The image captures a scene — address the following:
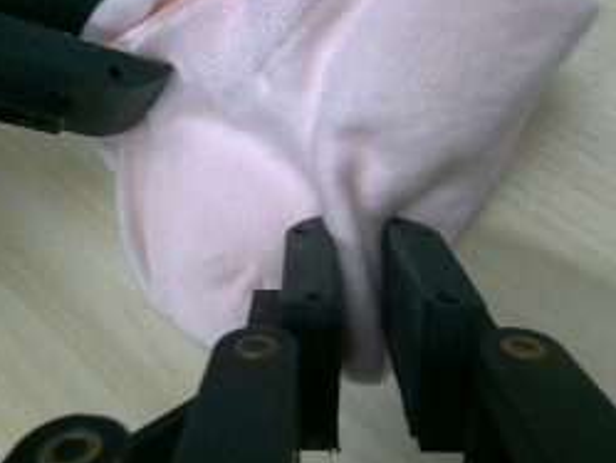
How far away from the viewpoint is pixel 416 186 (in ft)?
0.28

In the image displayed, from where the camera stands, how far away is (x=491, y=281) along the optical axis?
0.356ft

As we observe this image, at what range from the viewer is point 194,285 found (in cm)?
10.0

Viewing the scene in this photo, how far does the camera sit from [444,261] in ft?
0.25

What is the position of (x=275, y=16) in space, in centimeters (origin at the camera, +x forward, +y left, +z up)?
(8.1, 0.5, 3.2)

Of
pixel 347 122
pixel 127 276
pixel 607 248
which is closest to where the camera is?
pixel 347 122

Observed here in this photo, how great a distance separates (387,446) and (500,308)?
0.04 meters

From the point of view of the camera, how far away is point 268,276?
3.74 inches

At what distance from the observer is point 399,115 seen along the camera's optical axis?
7.8 cm

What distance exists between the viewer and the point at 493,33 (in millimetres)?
73

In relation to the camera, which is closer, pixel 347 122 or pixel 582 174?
pixel 347 122

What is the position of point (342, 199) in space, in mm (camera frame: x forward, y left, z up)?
(85, -6, 5)

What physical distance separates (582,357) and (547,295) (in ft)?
0.04

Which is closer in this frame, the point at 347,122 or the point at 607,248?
the point at 347,122

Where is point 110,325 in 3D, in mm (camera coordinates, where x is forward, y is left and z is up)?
(140, 51, -24)

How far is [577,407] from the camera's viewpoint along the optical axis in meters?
0.06

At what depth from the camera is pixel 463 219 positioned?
10.8 centimetres

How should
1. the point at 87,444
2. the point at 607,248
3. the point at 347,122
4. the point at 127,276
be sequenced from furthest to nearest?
the point at 127,276, the point at 607,248, the point at 347,122, the point at 87,444

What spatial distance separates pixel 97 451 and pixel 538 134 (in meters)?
0.09

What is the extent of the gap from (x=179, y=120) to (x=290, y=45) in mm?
28

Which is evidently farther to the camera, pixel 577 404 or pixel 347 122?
pixel 347 122
